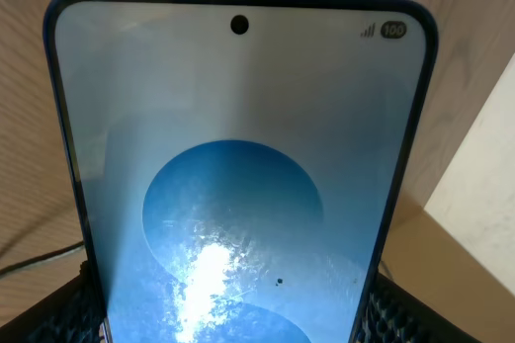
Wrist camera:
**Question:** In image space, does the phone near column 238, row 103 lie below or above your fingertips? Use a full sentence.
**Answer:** In the photo, the phone near column 238, row 103 is above the fingertips.

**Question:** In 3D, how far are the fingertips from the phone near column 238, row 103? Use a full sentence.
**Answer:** The distance from the fingertips to the phone is 0.057 m.

